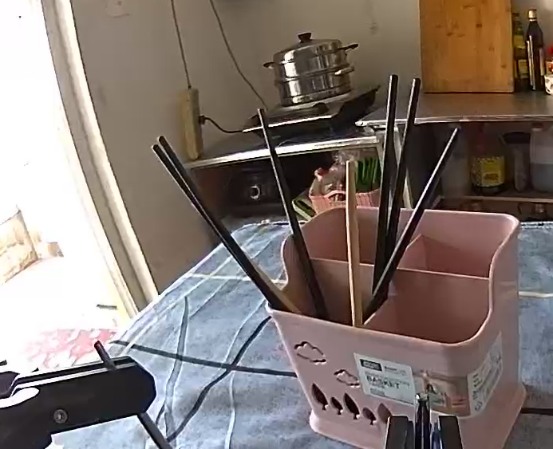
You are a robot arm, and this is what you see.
pixel (338, 136) depth value: 1.33 meters
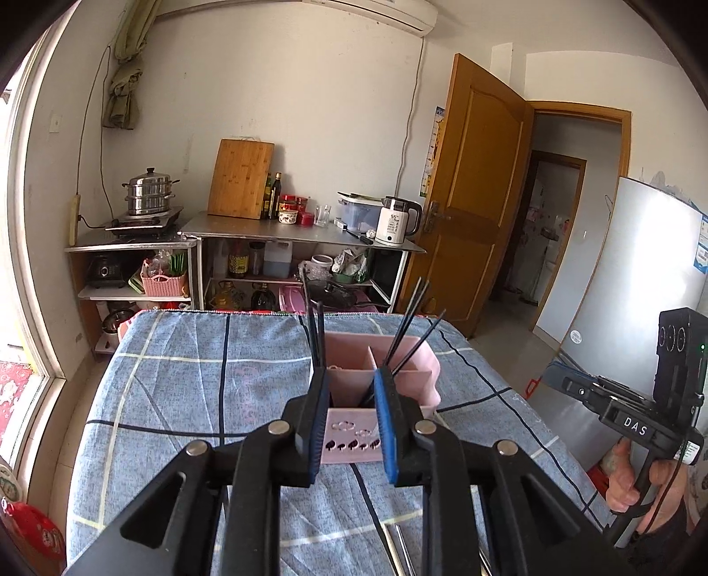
pixel (516, 355) depth value: 2.05 meters
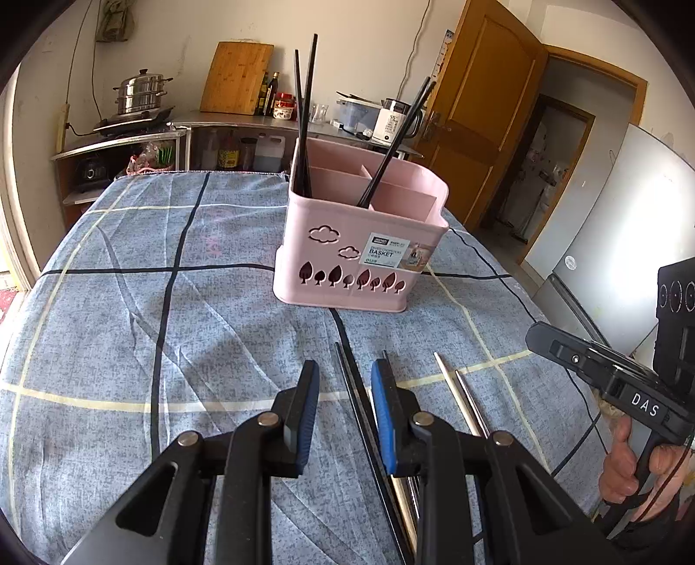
pixel (532, 416) depth value: 0.22 meters
